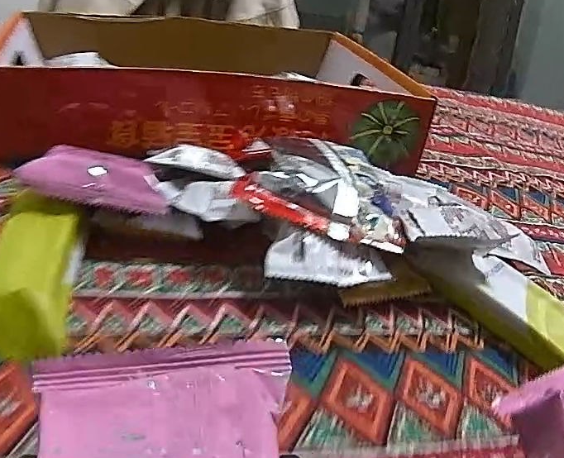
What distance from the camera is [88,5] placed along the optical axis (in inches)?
47.35

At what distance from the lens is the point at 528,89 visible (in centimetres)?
252.9

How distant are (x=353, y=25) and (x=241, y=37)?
2.172 m

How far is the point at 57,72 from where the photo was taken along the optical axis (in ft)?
1.217

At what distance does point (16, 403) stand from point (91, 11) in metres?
1.167

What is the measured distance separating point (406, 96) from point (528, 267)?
152 mm

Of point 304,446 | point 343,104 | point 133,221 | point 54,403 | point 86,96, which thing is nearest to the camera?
point 54,403

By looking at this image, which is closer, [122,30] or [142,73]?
[142,73]

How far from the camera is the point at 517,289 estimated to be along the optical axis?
320 mm

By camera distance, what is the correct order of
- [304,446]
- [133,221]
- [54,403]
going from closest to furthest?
[54,403]
[304,446]
[133,221]

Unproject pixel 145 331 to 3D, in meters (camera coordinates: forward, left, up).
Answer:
(0.262, 0.059, -0.044)

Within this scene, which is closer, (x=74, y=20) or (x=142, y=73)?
(x=142, y=73)

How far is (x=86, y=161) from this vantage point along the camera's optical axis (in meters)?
0.305

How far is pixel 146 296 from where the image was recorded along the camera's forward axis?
11.20 inches

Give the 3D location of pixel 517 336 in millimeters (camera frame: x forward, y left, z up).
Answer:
(303, -124, -51)

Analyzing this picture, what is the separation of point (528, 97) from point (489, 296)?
251.6cm

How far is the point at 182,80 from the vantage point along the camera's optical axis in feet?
1.309

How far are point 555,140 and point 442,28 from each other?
3406 millimetres

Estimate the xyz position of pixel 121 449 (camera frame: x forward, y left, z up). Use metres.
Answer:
(0.126, 0.034, -0.048)

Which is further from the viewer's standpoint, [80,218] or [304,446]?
[80,218]

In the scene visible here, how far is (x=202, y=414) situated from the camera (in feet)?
0.452

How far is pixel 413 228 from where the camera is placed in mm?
331

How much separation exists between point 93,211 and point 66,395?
19.7 centimetres
